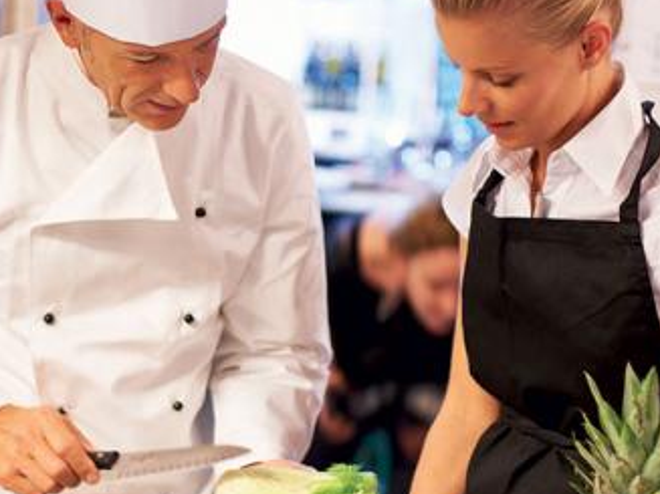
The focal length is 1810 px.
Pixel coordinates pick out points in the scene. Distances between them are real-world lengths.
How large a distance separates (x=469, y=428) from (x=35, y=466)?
571 millimetres

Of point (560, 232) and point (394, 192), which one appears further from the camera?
point (394, 192)

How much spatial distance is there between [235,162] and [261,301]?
0.21 metres

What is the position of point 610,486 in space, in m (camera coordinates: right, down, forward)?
(0.28, 0.24, 1.85)

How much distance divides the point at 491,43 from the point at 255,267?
26.4 inches

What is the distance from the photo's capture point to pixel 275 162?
269 cm

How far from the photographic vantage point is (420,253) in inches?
174

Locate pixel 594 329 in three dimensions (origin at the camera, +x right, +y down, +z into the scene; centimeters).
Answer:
(32, 10, 225)

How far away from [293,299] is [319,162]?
2.08 meters

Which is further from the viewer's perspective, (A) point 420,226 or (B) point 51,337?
(A) point 420,226

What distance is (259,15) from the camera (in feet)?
16.0

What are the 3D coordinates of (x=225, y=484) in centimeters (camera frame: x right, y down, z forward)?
(-13, 30, 226)

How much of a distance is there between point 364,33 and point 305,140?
2146 millimetres

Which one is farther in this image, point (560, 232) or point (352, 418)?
point (352, 418)

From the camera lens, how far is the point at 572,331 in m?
2.27

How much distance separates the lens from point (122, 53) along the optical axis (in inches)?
93.0

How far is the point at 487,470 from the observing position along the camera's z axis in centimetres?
235

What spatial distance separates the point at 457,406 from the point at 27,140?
724 mm

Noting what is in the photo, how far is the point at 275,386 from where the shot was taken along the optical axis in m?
2.63

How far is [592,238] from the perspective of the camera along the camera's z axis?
2.25 metres

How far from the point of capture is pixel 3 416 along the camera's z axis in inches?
93.5
